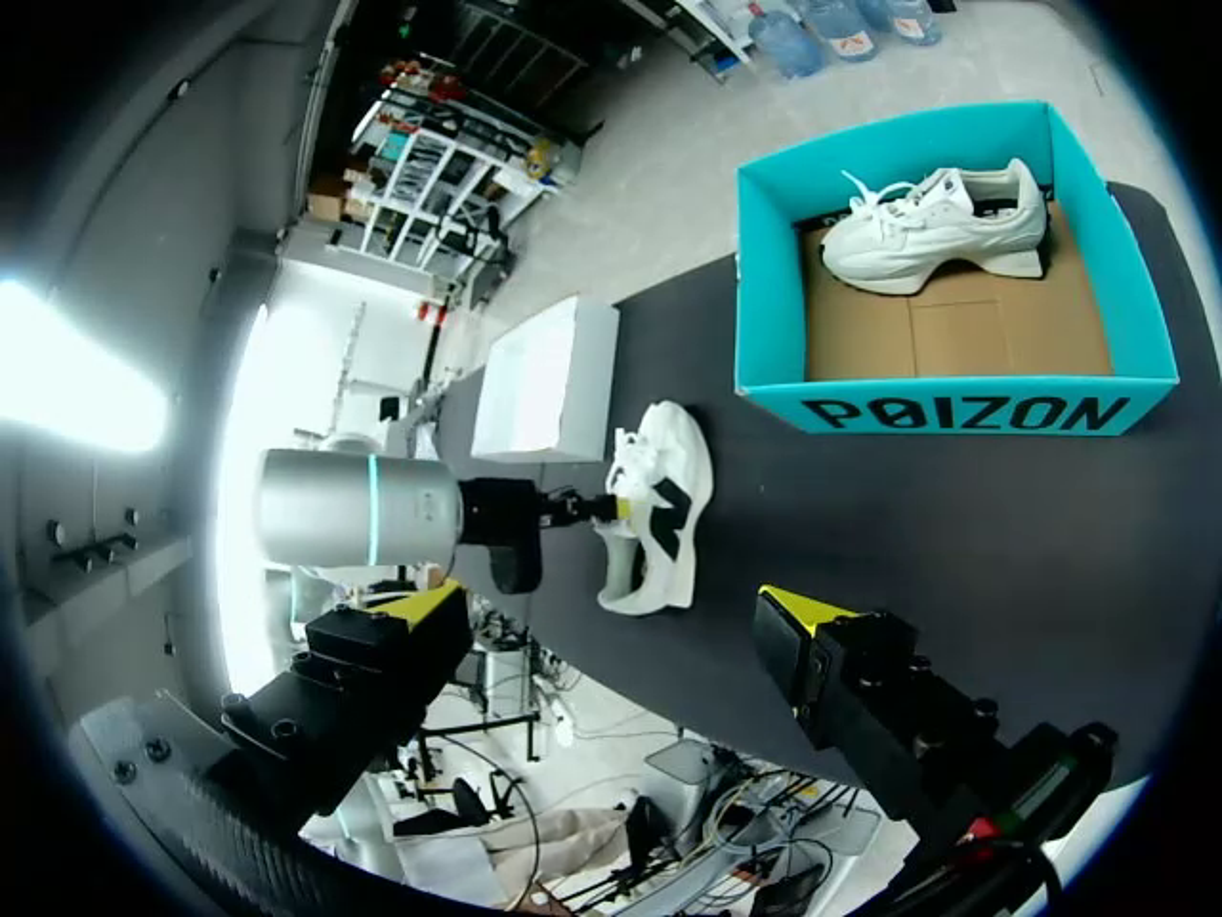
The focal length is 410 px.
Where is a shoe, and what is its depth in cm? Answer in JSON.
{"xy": [659, 476], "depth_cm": 51.1}
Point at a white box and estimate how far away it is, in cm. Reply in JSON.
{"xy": [545, 400], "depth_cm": 88.2}
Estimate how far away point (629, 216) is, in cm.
214.9
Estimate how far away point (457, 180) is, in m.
3.419
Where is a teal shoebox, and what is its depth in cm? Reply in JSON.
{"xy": [795, 186], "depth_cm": 37.2}
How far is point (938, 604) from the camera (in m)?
0.282
